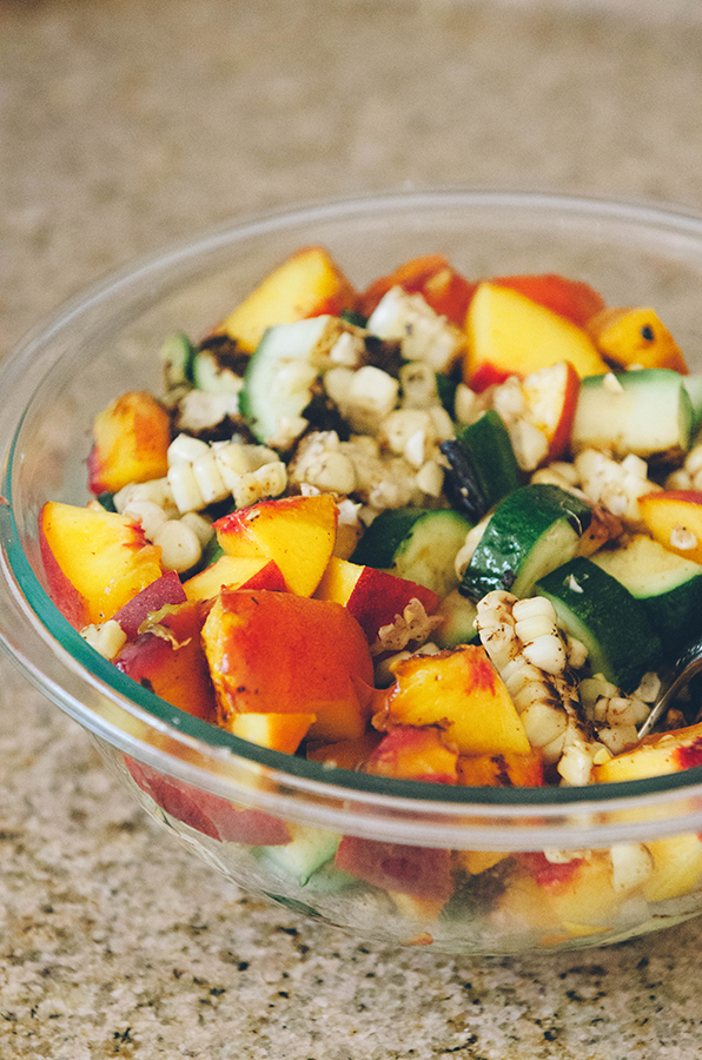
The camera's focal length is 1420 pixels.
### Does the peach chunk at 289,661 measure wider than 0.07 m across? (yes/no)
No

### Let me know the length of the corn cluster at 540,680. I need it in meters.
0.042 m

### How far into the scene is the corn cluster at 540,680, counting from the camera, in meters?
0.279 m

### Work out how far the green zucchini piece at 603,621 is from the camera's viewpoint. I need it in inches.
11.5 in

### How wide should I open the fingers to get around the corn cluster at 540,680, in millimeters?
16 mm

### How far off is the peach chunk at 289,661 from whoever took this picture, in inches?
10.2 in

